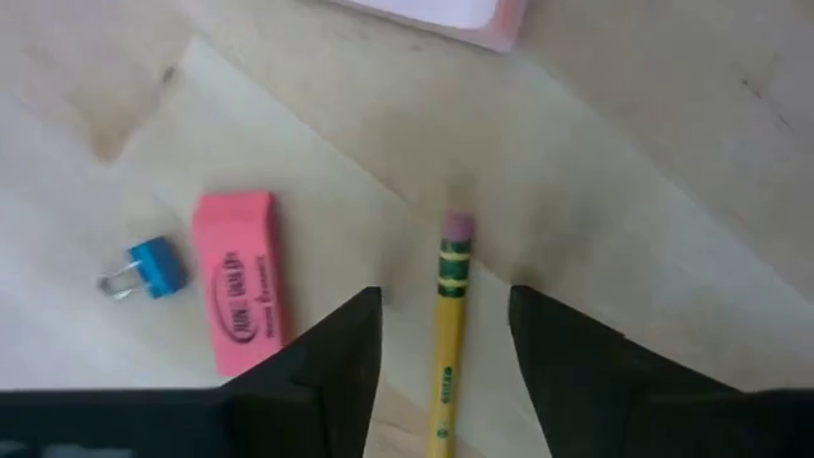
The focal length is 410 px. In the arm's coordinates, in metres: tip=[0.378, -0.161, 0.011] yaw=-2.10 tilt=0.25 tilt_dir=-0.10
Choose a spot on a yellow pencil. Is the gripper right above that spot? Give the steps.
Yellow pencil: at (448, 344)
Where the gripper would land: (448, 304)
Error right in the picture ≈ 0.000 m
Error up in the picture ≈ -0.009 m
Picture right, in the arm's axes = (cos(yaw), sin(yaw)) = (cos(-2.10), sin(-2.10)) = (-0.505, -0.863)
Picture up, in the arm's axes = (-sin(yaw), cos(yaw)) = (0.863, -0.505)
Move = error right · picture right + error up · picture up = 0.000 · (-0.505, -0.863) + (-0.009) · (0.863, -0.505) = (-0.008, 0.005) m
Goal = tip + move = (0.378, -0.161) + (-0.008, 0.005) = (0.370, -0.156) m
Length of the move = √((-0.008)² + 0.005²) = 0.009 m
Lined up (within 0.02 m)? 0.009 < 0.02, so yes
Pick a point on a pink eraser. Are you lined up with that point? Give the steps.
Pink eraser: at (235, 297)
Where the gripper would land: (448, 304)
Error right in the picture ≈ -0.055 m
Error up in the picture ≈ 0.003 m
Picture right, in the arm's axes = (cos(yaw), sin(yaw)) = (cos(-2.10), sin(-2.10)) = (-0.505, -0.863)
Picture up, in the arm's axes = (-sin(yaw), cos(yaw)) = (0.863, -0.505)
Move = error right · picture right + error up · picture up = -0.055 · (-0.505, -0.863) + 0.003 · (0.863, -0.505) = (0.030, 0.046) m
Goal = tip + move = (0.378, -0.161) + (0.030, 0.046) = (0.408, -0.115) m
Length of the move = √(0.030² + 0.046²) = 0.055 m
Lined up (within 0.02 m)? 0.055 ≥ 0.02, so no
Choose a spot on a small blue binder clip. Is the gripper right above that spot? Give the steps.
Small blue binder clip: at (137, 270)
Where the gripper would land: (448, 304)
Error right in the picture ≈ -0.084 m
Error up in the picture ≈ 0.009 m
Picture right, in the arm's axes = (cos(yaw), sin(yaw)) = (cos(-2.10), sin(-2.10)) = (-0.505, -0.863)
Picture up, in the arm's axes = (-sin(yaw), cos(yaw)) = (0.863, -0.505)
Move = error right · picture right + error up · picture up = -0.084 · (-0.505, -0.863) + 0.009 · (0.863, -0.505) = (0.050, 0.068) m
Goal = tip + move = (0.378, -0.161) + (0.050, 0.068) = (0.428, -0.093) m
Length of the move = √(0.050² + 0.068²) = 0.084 m
Lined up (within 0.02 m)? 0.084 ≥ 0.02, so no
